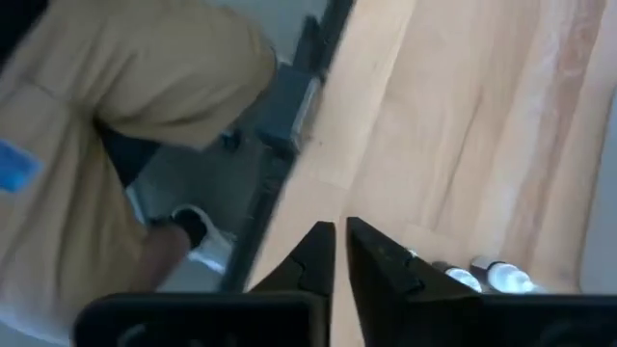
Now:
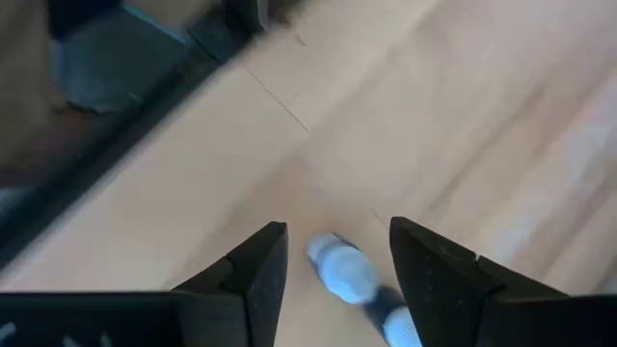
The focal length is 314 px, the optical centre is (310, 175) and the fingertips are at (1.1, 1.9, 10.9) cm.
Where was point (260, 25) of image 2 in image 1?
[296, 149]
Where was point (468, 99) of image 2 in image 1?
[434, 126]
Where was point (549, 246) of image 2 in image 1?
[535, 194]
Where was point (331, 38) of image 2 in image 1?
[337, 133]
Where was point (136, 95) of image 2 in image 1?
[249, 215]
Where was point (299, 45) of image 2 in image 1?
[322, 146]
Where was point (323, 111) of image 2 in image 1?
[351, 175]
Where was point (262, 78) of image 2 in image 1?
[309, 175]
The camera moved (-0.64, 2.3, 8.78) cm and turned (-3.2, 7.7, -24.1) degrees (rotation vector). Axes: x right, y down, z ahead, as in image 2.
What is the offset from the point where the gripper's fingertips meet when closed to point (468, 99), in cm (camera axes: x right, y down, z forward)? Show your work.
In image 1: (434, 126)
Lens distortion: small
With the camera's turn undone = (434, 126) rotated by (3.2, -7.7, 24.1) degrees = (401, 155)
Disparity in x = 401 - 468 = -67 px
Pixels from centre = 401 - 310 = 91 px
Depth = (focal length * move right - pixels from centre * move ahead) / disparity = (314 * (-0.64) - 91 * 8.78) / (-67) = (-200.96 - 798.98) / (-67) = -999.94 / (-67) = 14.9 cm
Right of the camera = (x - centre x) * depth / focal length = (468 - 310) * 14.9 / 314 = 7.5 cm
Down from the camera = (y - centre y) * depth / focal length = (99 - 175) * 14.9 / 314 = -3.6 cm
From the fingertips = (right, down, depth) - fingertips = (7.5, -3.6, 14.9) - (1.1, 1.9, 10.9) = (6.4, -5.5, 4.0) cm
If I closed now, would that point be between the fingertips? no
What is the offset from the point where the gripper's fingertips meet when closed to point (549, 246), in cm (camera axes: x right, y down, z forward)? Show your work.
In image 1: (535, 194)
Lens distortion: small
With the camera's turn undone = (535, 194) rotated by (3.2, -7.7, 24.1) degrees = (455, 250)
Disparity in x = 455 - 549 = -94 px
Pixels from centre = 455 - 310 = 145 px
Depth = (focal length * move right - pixels from centre * move ahead) / disparity = (314 * (-0.64) - 145 * 8.78) / (-94) = (-200.96 - 1273.1) / (-94) = -1474.06 / (-94) = 15.7 cm
Right of the camera = (x - centre x) * depth / focal length = (549 - 310) * 15.7 / 314 = 11.9 cm
Down from the camera = (y - centre y) * depth / focal length = (246 - 175) * 15.7 / 314 = 3.6 cm
From the fingertips = (right, down, depth) - fingertips = (11.9, 3.6, 15.7) - (1.1, 1.9, 10.9) = (10.8, 1.7, 4.8) cm
If I closed now, would that point be between the fingertips? no
